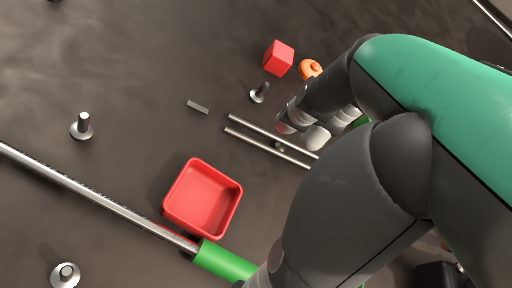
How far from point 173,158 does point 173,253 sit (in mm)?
104

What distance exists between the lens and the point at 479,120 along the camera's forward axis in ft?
0.253

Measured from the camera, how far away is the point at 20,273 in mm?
280

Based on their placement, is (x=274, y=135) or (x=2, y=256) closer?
(x=2, y=256)

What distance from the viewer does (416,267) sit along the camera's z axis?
47.6 cm

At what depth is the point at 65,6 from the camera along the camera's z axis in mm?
410

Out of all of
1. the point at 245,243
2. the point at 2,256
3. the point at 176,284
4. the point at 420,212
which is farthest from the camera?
the point at 245,243

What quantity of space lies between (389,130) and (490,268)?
0.130ft

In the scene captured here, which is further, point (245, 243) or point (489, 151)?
point (245, 243)

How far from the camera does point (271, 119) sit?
0.485 metres

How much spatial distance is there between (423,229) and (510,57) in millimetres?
1271

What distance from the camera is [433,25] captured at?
905 mm

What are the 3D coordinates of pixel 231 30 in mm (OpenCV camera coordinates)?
(-38, -174, 528)

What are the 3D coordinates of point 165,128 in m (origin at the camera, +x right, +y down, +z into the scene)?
(-0.105, -0.018, 0.400)

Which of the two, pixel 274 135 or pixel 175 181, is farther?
pixel 274 135

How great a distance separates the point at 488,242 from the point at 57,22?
0.455 meters

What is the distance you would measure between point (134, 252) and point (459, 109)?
1.030 feet

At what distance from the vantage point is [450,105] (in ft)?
0.280

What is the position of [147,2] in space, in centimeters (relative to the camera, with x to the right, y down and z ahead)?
(-14.9, -19.4, 47.4)

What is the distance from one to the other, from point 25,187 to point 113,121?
105 mm

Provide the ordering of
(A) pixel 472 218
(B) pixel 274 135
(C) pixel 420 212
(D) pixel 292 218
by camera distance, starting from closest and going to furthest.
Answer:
(A) pixel 472 218
(C) pixel 420 212
(D) pixel 292 218
(B) pixel 274 135

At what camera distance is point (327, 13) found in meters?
0.682

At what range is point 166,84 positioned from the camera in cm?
42.8
